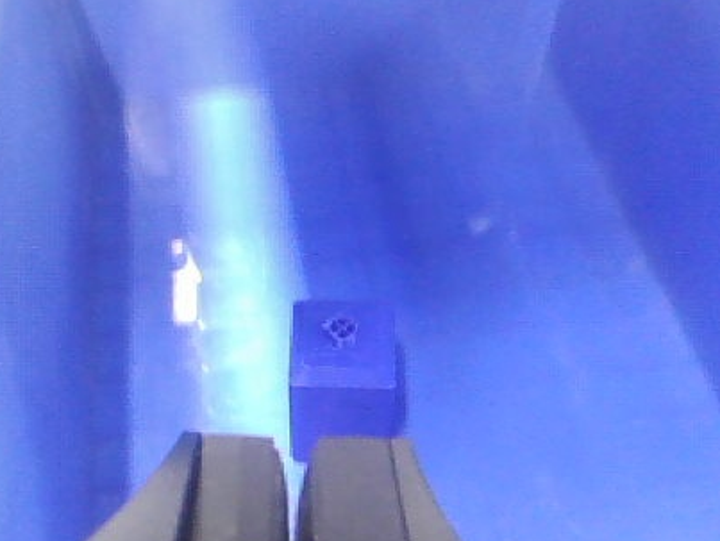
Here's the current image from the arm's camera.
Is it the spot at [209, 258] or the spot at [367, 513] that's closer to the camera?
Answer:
The spot at [367, 513]
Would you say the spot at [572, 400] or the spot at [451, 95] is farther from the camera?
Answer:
The spot at [451, 95]
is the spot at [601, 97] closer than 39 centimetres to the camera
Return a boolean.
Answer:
False
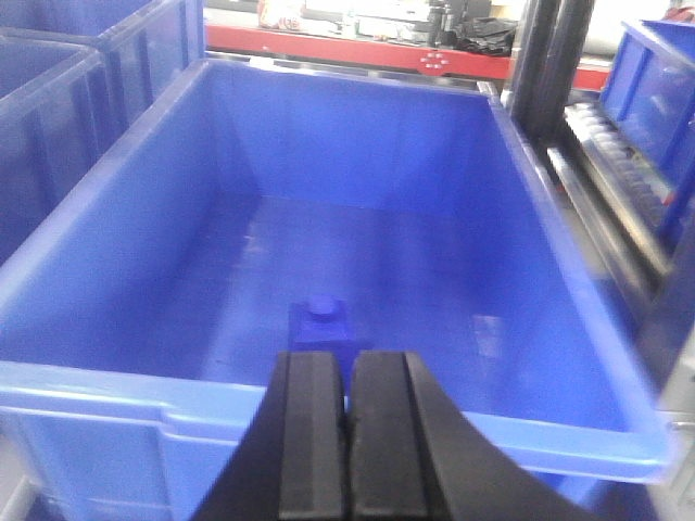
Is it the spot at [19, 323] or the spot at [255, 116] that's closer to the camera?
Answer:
The spot at [19, 323]
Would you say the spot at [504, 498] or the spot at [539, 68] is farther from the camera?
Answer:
The spot at [539, 68]
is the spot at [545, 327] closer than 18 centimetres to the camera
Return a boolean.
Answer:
False
